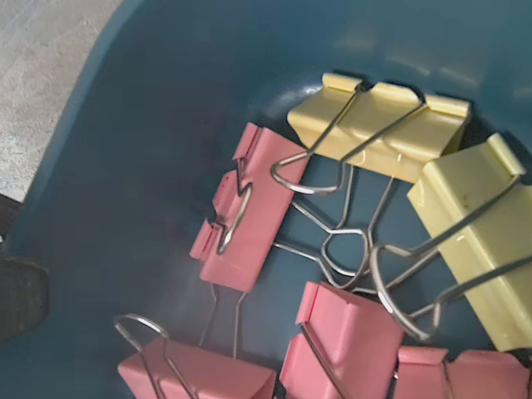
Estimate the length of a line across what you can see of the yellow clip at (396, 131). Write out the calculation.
Physical span ≈ 5.4 cm
Edge pixels: (294, 108), (457, 146)
Apparent span = √((457 − 294)² + (146 − 108)²) = 167 px
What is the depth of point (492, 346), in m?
0.139
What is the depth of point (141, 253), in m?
0.163
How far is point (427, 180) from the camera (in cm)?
12.8
